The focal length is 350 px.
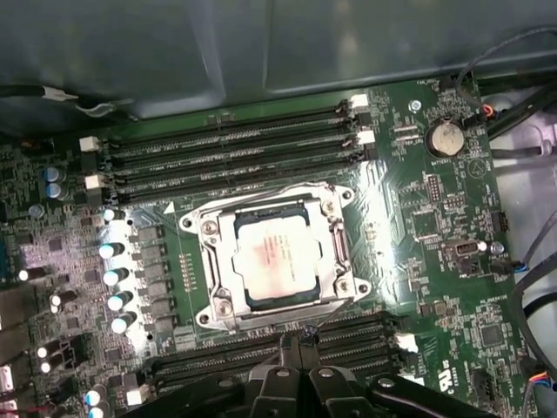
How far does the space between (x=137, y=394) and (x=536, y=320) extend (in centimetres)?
25.3

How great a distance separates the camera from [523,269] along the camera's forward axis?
0.191 m

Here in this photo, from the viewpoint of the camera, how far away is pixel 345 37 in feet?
0.489

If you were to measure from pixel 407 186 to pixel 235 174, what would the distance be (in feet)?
0.344

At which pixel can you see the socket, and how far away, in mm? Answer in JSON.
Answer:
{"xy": [271, 262], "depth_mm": 195}

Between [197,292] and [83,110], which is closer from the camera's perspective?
[83,110]

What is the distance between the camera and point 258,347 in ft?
0.651

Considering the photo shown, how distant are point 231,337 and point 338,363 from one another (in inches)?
2.52

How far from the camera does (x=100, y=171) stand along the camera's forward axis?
185 millimetres

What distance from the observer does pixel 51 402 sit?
17.5 cm

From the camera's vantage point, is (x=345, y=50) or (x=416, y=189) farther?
(x=416, y=189)

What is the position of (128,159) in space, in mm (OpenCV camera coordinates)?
(-85, -31, 195)

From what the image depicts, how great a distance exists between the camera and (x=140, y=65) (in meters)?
0.147

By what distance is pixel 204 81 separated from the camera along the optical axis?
17.2cm

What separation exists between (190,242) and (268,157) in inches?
2.65

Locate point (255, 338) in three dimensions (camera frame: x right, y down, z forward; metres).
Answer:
(-0.013, 0.072, 0.199)

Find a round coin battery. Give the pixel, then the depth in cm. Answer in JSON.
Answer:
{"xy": [446, 138], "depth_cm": 20.7}

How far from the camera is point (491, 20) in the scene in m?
0.157

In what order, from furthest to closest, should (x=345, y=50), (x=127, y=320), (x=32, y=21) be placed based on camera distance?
(x=127, y=320)
(x=345, y=50)
(x=32, y=21)
